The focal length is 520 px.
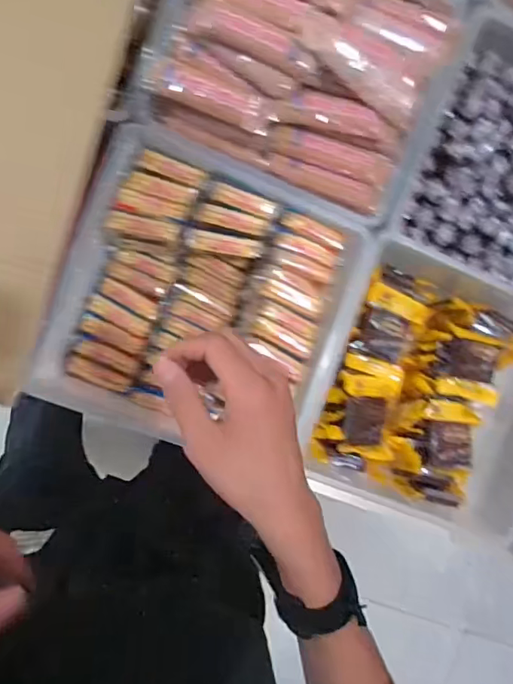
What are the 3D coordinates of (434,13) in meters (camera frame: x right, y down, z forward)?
(0.186, -0.344, 0.542)

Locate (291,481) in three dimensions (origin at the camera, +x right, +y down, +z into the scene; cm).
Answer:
(2.3, 9.0, 33.2)

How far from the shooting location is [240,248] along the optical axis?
568 millimetres

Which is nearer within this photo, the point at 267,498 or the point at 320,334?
the point at 267,498

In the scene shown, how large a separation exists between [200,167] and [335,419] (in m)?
0.331

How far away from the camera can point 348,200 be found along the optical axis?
1.865 ft

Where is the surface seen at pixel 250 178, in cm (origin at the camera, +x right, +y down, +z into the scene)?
(-0.7, -17.9, 56.7)

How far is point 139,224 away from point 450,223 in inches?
14.71

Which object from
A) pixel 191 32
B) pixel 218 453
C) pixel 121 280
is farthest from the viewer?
pixel 121 280

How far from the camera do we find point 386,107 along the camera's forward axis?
52.6cm

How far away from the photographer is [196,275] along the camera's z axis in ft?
2.036

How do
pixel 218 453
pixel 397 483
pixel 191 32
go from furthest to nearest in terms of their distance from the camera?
pixel 397 483
pixel 191 32
pixel 218 453

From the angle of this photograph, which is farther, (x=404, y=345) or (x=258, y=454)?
(x=404, y=345)

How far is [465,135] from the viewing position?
63.0 cm

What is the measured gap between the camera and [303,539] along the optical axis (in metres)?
0.331

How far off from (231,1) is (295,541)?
49.4 cm

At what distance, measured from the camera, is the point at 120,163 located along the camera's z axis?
54.7 cm

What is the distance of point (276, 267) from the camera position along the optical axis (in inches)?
22.92

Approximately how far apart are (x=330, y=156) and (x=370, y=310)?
19.4 cm

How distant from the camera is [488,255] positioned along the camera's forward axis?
2.105 feet

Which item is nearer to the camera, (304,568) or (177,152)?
(304,568)

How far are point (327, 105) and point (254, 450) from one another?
14.93 inches

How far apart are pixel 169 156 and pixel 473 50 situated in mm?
399
